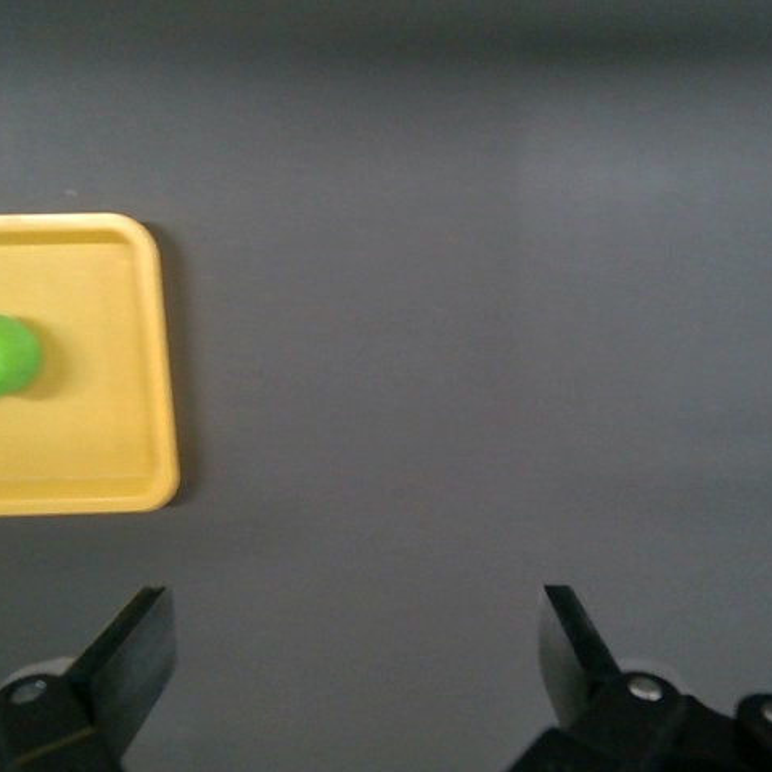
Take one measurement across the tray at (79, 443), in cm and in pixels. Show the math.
True span ~ 26.6 cm
Opposite edges: (17, 217), (22, 514)
Apparent span = sqrt((22 - 17)**2 + (514 - 217)**2) = 297 px
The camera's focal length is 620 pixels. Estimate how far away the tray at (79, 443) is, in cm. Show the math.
Distance = focal length * true span / apparent span = 620 * 26.6 / 297 = 55.5 cm
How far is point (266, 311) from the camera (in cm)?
56.6
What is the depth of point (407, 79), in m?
0.533
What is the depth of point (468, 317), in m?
0.577
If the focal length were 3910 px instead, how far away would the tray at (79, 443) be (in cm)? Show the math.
Distance = focal length * true span / apparent span = 3910 * 26.6 / 297 = 350.2 cm
